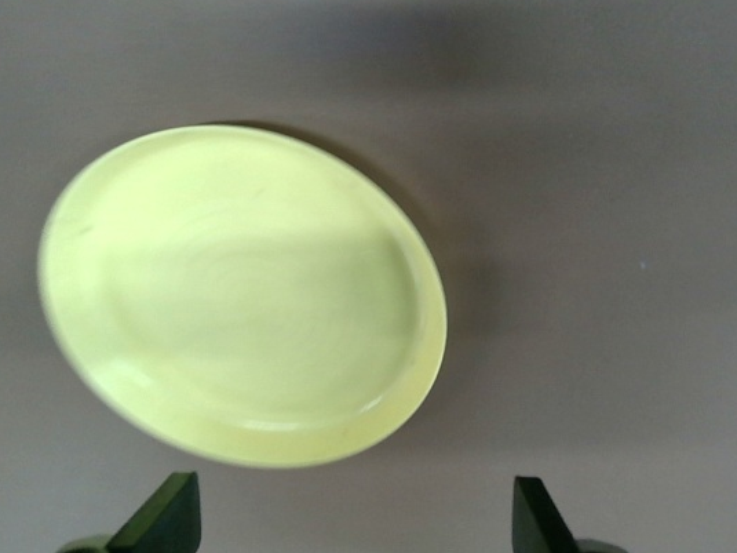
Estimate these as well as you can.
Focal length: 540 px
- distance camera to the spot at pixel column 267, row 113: 22.2 cm.
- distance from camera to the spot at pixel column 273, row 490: 33.7 cm.
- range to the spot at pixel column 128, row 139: 23.3 cm.
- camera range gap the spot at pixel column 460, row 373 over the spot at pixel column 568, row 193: 5.3 cm.
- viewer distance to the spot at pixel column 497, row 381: 27.9 cm.
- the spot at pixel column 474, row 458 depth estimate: 30.8 cm.
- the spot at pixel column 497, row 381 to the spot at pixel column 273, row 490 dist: 16.2 cm.
